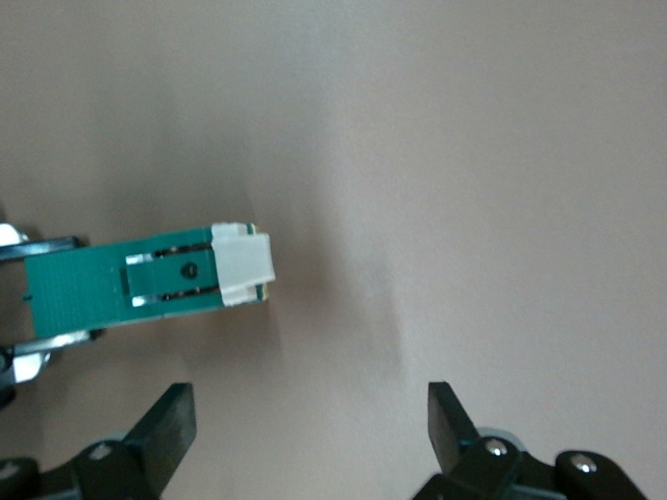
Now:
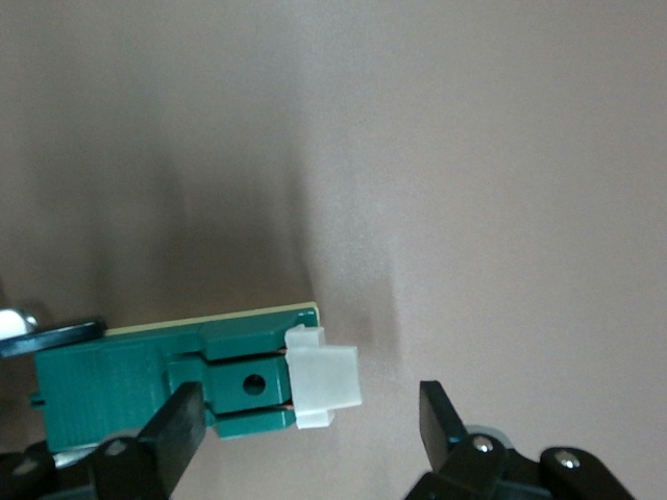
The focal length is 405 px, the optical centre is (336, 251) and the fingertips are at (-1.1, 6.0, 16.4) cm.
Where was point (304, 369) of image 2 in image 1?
[227, 254]
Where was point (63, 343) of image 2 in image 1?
[48, 251]
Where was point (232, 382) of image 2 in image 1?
[173, 271]
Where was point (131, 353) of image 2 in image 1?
[99, 256]
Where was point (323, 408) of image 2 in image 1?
[242, 285]
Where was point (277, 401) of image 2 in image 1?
[208, 283]
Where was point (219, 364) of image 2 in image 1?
[163, 256]
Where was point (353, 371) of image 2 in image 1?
[265, 252]
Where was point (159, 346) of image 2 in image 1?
[120, 250]
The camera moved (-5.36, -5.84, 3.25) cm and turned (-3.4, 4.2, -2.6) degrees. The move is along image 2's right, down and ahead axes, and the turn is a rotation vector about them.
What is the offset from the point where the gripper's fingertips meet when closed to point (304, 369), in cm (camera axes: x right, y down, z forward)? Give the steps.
Match in image 1: (227, 254)
Lens distortion: small
Without the rotation = (227, 254) rotated by (3.4, -4.2, 2.6) degrees = (195, 224)
Disparity in y = 224 - 369 = -145 px
Pixels from centre = 224 - 251 = -27 px
Depth = (focal length * move down - pixels from centre * move ahead) / disparity = (405 * (-5.84) - (-27) * 3.25) / (-145) = (-2365.2 - (-87.75)) / (-145) = -2277.45 / (-145) = 15.7 cm
Right of the camera = (x - centre x) * depth / focal length = (304 - 336) * 15.7 / 405 = -1.2 cm
Down from the camera = (y - centre y) * depth / focal length = (369 - 251) * 15.7 / 405 = 4.6 cm
From the fingertips = (right, down, depth) - fingertips = (-1.2, 4.6, 15.7) - (-1.1, 6.0, 16.4) = (-0.1, -1.4, -0.7) cm
Between the fingers? maybe
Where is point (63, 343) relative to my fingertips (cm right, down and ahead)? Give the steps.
Match in image 1: (48, 251)
Lens distortion: small
Without the rotation = (48, 251) rotated by (3.4, -4.2, 2.6) degrees = (1, 212)
Disparity in y = 212 - 343 = -131 px
Pixels from centre = 212 - 251 = -39 px
Depth = (focal length * move down - pixels from centre * move ahead) / disparity = (405 * (-5.84) - (-39) * 3.25) / (-131) = (-2365.2 - (-126.75)) / (-131) = -2238.45 / (-131) = 17.1 cm
Right of the camera: about -11.7 cm
Down from the camera: about 3.9 cm
From the fingertips = (right, down, depth) - fingertips = (-11.7, 3.9, 17.1) - (-1.1, 6.0, 16.4) = (-10.6, -2.1, 0.7) cm
Between the fingers? no
